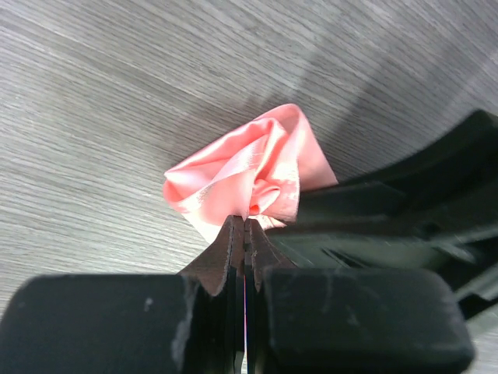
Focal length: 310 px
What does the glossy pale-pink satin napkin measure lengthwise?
~0.08 m
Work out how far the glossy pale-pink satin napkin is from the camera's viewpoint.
~0.15 m
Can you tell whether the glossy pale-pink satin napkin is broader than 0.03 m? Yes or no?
yes
